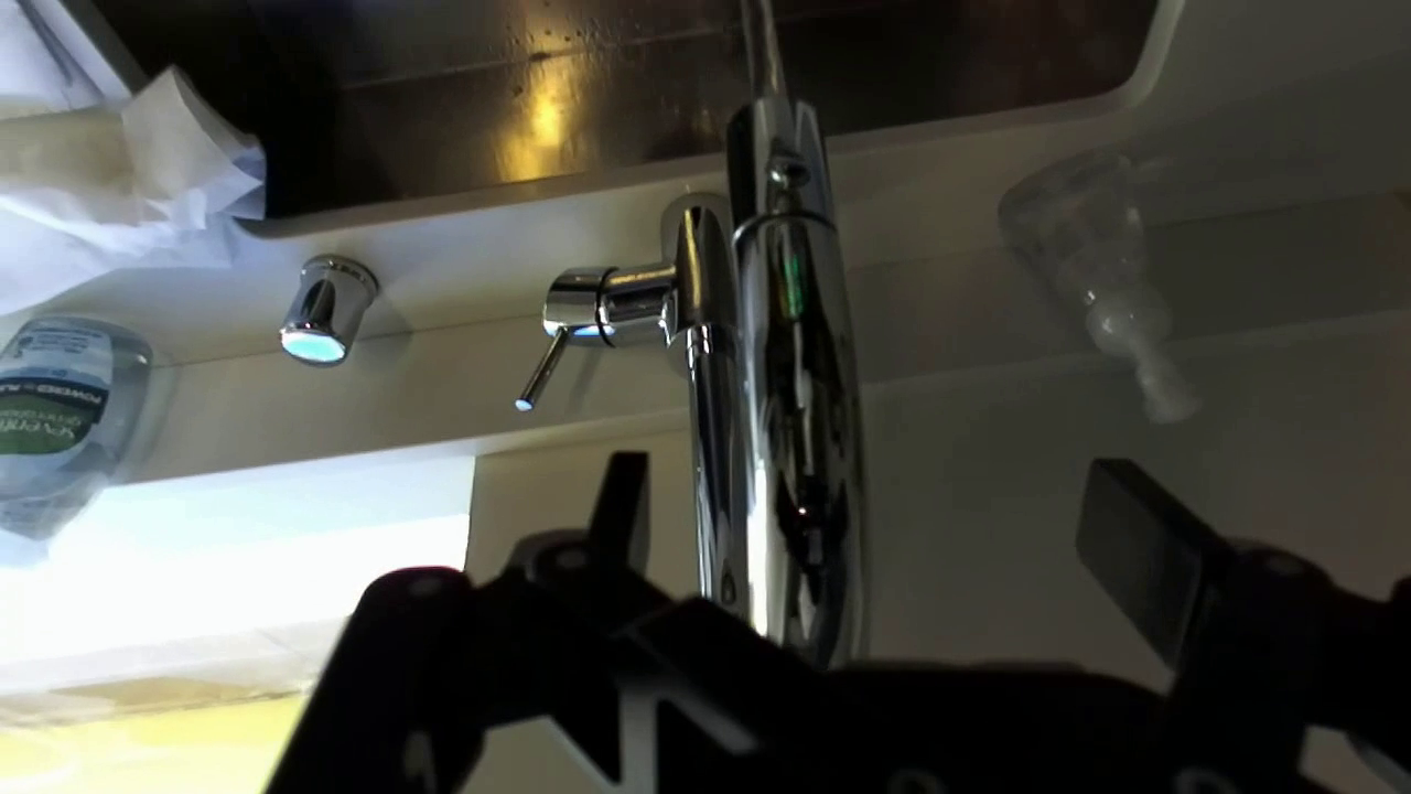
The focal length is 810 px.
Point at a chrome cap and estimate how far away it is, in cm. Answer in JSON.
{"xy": [330, 309], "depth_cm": 51.1}
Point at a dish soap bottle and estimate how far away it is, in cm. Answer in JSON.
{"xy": [61, 397], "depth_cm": 51.0}
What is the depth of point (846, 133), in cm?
50.8
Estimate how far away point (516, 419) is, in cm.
53.2
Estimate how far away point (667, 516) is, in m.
0.51
